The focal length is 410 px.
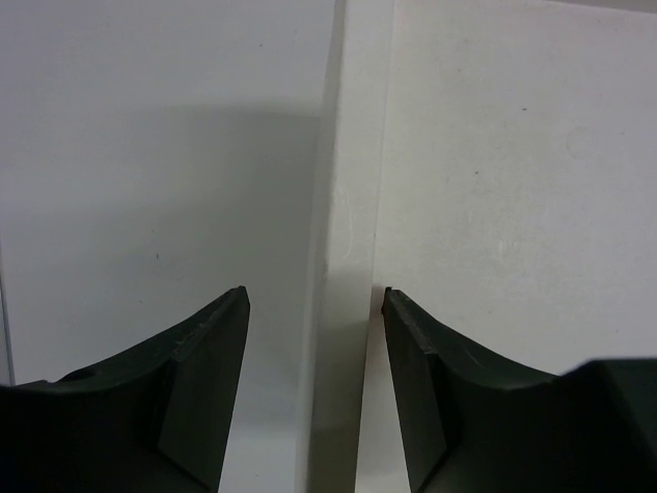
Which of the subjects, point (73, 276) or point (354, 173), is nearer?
point (354, 173)

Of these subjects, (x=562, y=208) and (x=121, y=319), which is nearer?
(x=562, y=208)

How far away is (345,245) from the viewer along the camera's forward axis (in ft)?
0.39

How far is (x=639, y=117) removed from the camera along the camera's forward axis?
16.0 centimetres

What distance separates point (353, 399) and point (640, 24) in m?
0.18

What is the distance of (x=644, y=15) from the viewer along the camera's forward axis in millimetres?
158

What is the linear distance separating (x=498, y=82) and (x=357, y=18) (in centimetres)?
6.6

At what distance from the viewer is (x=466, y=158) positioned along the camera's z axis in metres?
0.15

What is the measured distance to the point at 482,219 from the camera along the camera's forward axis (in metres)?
0.15

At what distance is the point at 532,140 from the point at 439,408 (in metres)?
0.12

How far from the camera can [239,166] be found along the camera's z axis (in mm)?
381

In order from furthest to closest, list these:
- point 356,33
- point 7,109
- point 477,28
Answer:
point 7,109 → point 477,28 → point 356,33

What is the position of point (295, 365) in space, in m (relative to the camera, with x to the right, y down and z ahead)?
(-0.032, 0.113, 0.387)

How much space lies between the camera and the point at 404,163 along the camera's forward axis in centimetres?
14.9

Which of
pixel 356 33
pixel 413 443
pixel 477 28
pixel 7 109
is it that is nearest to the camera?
pixel 413 443

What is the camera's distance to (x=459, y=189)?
0.15 meters

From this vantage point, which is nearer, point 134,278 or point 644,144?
point 644,144

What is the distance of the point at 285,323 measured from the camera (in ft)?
1.27

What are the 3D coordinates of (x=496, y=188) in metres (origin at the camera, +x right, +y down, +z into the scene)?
(0.065, -0.022, 0.155)

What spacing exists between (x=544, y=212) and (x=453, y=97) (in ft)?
0.19

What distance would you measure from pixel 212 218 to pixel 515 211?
0.947 feet

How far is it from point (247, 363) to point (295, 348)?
1.85 inches

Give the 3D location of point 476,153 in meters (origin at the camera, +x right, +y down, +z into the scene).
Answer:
(0.057, -0.036, 0.154)
